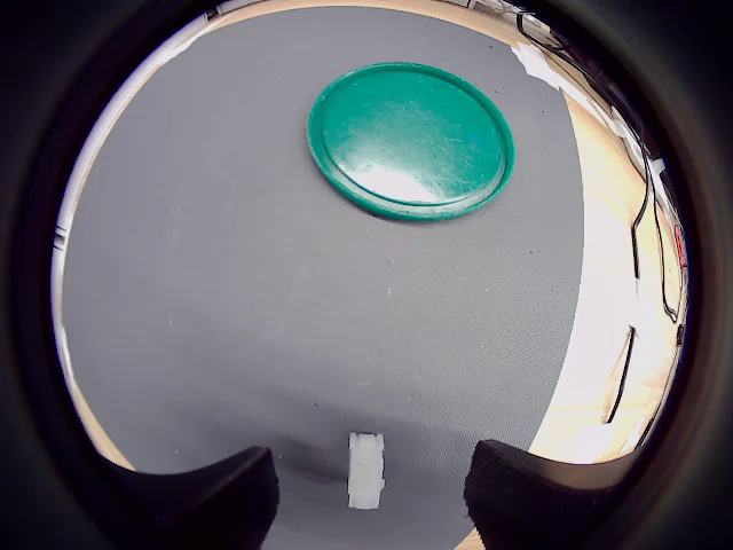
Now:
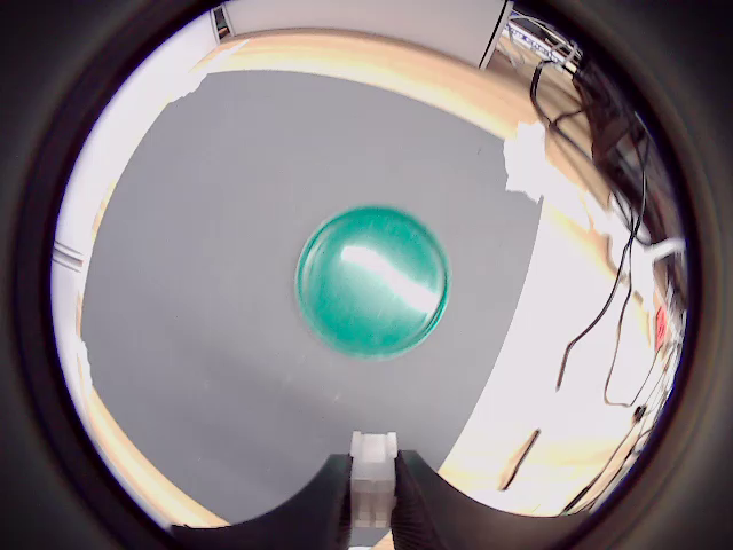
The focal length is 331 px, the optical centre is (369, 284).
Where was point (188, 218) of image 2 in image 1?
[174, 124]
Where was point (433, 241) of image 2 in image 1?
[478, 96]
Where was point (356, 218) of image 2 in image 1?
[384, 74]
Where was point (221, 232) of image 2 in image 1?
[213, 119]
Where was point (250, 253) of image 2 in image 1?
[248, 126]
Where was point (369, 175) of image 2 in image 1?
[389, 51]
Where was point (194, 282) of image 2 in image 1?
[172, 181]
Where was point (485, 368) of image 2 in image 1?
[574, 243]
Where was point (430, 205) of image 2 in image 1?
[462, 73]
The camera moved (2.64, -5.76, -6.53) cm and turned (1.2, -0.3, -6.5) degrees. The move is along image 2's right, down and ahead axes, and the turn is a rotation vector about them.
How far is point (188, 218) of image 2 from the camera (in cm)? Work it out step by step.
Match in image 1: (174, 124)
Lens distortion: too large to triangulate
Estimated depth ~ 19.1 cm
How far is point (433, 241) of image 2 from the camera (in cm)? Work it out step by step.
Match in image 1: (478, 96)
Lens distortion: too large to triangulate
Estimated depth ~ 18.6 cm
